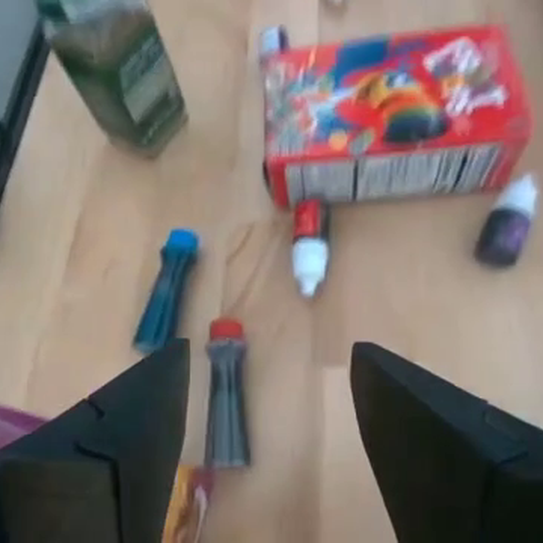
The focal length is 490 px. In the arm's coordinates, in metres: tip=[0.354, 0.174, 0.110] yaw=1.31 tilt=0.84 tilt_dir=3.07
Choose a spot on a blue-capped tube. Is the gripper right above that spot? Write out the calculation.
Blue-capped tube: at (163, 290)
Spot straight below the gripper: (314, 436)
Offset right in the image: about -0.068 m
Offset up in the image: about 0.068 m
Image right, in the arm's axes = (cos(yaw), sin(yaw)) = (cos(1.31), sin(1.31)) = (0.258, 0.966)
Image up, in the arm's axes = (-sin(yaw), cos(yaw)) = (-0.966, 0.258)
Move = offset right * image right + offset up * image up = -0.068 * (0.258, 0.966) + 0.068 * (-0.966, 0.258) = (-0.083, -0.048) m
Goal = tip + move = (0.354, 0.174) + (-0.083, -0.048) = (0.271, 0.126) m
Length of the move = sqrt((-0.083)^2 + (-0.048)^2) = 0.096 m
Lined up (within 0.02 m)? 0.096 >= 0.02, so no
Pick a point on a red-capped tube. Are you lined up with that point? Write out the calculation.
Red-capped tube: at (225, 394)
Spot straight below the gripper: (314, 436)
Offset right in the image: about -0.036 m
Offset up in the image: about 0.016 m
Image right, in the arm's axes = (cos(yaw), sin(yaw)) = (cos(1.31), sin(1.31)) = (0.258, 0.966)
Image up, in the arm's axes = (-sin(yaw), cos(yaw)) = (-0.966, 0.258)
Move = offset right * image right + offset up * image up = -0.036 * (0.258, 0.966) + 0.016 * (-0.966, 0.258) = (-0.025, -0.031) m
Goal = tip + move = (0.354, 0.174) + (-0.025, -0.031) = (0.329, 0.143) m
Length of the move = sqrt((-0.025)^2 + (-0.031)^2) = 0.040 m
Lined up (within 0.02 m)? 0.040 >= 0.02, so no
